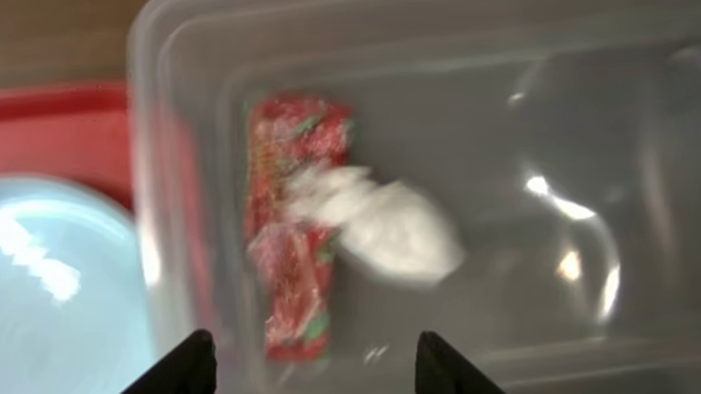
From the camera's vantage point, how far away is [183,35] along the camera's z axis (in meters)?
0.14

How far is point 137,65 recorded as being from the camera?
0.14 m

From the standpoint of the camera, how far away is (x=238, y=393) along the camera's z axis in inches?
9.26

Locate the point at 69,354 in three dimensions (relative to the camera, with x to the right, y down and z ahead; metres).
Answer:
(-0.153, 0.086, 0.227)

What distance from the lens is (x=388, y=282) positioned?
0.793 ft

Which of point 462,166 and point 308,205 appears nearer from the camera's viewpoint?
point 308,205

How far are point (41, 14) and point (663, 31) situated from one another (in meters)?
0.35

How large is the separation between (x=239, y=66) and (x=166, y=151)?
102 millimetres

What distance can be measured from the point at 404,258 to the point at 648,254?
0.14 metres

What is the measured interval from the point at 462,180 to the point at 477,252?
41mm

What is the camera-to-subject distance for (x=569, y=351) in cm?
24.8

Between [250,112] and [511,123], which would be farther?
[511,123]

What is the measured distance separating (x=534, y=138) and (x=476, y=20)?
0.242 ft

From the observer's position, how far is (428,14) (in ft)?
0.63

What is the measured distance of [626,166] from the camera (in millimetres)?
252

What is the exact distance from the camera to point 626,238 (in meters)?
0.25

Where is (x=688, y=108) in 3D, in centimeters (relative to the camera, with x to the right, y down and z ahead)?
(18.5, -4.9, 25.5)

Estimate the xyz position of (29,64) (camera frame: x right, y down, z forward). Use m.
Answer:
(-0.184, -0.076, 0.233)

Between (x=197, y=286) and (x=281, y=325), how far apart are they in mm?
49

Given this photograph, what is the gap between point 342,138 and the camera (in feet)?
0.75

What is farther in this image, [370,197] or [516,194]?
[516,194]
